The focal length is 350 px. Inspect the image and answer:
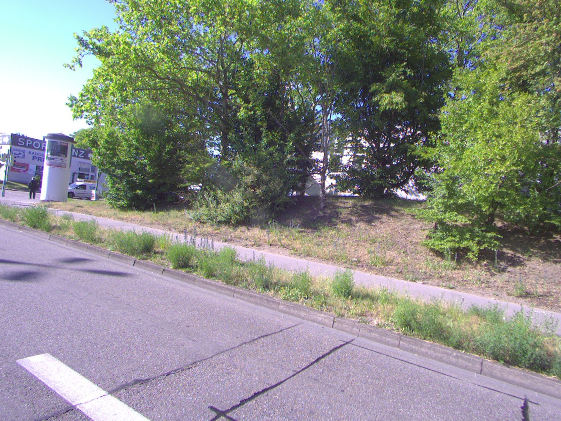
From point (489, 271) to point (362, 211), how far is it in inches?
222

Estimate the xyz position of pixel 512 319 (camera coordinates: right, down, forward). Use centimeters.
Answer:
(394, 178, 563)

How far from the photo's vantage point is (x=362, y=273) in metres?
8.94

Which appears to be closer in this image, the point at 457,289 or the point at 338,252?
the point at 457,289

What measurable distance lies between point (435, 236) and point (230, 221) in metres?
7.79

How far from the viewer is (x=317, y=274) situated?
8.23 meters

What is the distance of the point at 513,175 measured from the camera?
339 inches

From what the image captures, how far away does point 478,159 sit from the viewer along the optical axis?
8795mm

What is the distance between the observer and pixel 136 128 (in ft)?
55.1

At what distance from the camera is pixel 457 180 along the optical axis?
457 inches

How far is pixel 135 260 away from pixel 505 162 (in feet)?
30.1

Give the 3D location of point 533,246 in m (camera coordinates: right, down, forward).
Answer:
(7.32, 1.00, 9.59)

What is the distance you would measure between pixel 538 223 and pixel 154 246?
10.2m

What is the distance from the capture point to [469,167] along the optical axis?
29.7 feet

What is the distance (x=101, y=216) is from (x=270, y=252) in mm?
9815

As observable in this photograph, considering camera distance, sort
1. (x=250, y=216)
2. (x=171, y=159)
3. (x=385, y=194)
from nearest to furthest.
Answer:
(x=250, y=216)
(x=385, y=194)
(x=171, y=159)

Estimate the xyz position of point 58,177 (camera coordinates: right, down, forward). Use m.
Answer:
(-13.42, -1.91, 21.79)

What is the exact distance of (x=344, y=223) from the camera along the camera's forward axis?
13.0 metres

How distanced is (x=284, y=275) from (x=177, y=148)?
1220 cm

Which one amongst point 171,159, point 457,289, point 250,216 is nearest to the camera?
point 457,289

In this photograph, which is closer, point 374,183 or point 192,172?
point 374,183

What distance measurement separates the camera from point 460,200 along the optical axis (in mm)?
9466

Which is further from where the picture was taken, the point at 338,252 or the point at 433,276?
the point at 338,252
